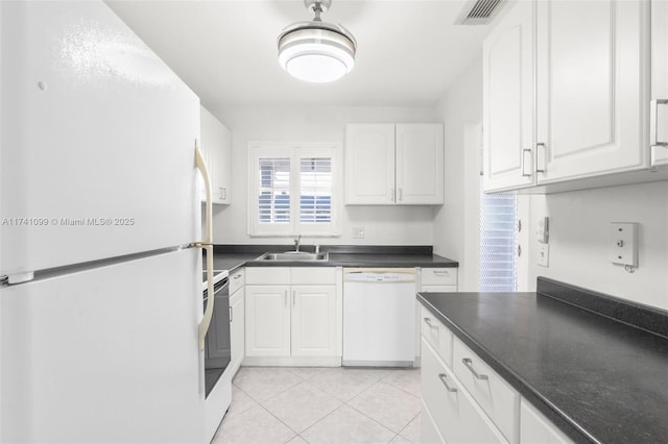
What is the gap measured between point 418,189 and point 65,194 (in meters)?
2.61

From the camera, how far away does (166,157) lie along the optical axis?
92cm

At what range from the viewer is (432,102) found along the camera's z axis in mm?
2988

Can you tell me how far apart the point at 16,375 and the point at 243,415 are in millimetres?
1714

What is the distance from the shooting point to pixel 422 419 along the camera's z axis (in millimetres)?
1362

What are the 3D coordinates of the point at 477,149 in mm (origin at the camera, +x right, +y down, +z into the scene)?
(1134, -573, 2377)

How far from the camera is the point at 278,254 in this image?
304 centimetres

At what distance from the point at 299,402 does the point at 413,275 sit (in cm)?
126

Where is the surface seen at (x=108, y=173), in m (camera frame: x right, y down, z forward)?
(-0.50, -0.11, 0.67)

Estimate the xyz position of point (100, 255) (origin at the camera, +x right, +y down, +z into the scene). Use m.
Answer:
(-0.50, 0.07, 0.65)

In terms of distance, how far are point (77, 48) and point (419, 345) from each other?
2602mm

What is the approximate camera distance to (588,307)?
116 cm

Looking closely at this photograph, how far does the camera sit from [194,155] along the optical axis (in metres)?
1.14

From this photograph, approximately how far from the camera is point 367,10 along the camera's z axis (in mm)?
1666

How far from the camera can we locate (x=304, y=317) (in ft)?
8.25

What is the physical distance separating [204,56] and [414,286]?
7.74ft

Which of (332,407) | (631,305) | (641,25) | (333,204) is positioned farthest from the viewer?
(333,204)

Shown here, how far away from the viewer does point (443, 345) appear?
114cm

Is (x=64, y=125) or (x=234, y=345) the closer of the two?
(x=64, y=125)

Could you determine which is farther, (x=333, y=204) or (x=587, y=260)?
(x=333, y=204)

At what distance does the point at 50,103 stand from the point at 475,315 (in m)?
1.31

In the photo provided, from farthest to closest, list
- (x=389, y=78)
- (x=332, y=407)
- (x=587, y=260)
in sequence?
(x=389, y=78) > (x=332, y=407) > (x=587, y=260)

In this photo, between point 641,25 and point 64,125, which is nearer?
point 64,125
